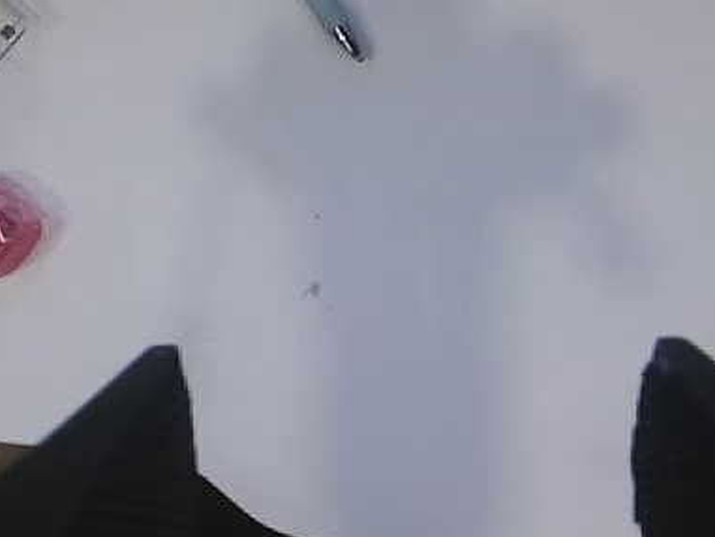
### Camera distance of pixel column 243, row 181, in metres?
~0.386 m

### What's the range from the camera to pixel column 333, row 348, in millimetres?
~378 mm

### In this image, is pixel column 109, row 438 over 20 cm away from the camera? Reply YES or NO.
NO

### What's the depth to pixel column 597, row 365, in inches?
~14.0 in

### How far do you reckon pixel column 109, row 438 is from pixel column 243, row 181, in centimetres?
~29.6 cm

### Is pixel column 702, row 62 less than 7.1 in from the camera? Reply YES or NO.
NO

